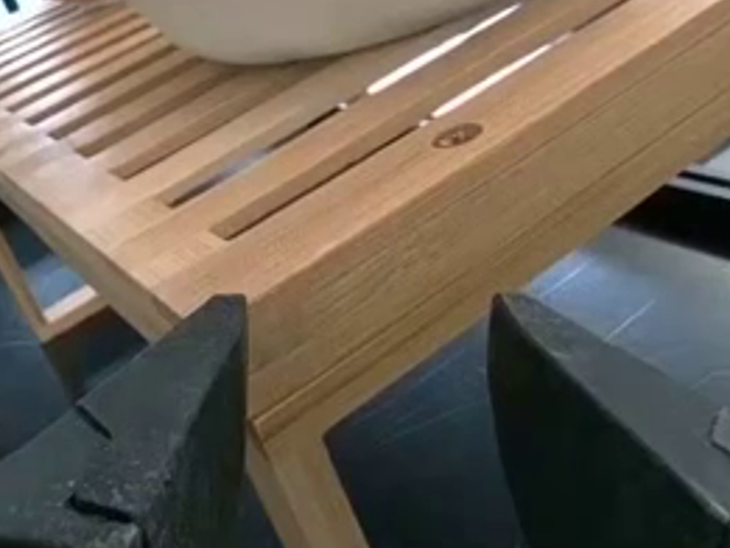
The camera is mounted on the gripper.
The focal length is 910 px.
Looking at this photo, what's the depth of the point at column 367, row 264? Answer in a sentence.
The estimated depth of the point at column 367, row 264 from the camera is 0.146m.
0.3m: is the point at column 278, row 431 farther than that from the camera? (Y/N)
N
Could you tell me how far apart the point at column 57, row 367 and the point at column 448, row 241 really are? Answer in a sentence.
The vector from the point at column 57, row 367 to the point at column 448, row 241 has a length of 0.429m.
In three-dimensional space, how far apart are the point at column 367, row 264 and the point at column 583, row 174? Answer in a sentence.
The distance of the point at column 367, row 264 from the point at column 583, row 174 is about 0.048m.
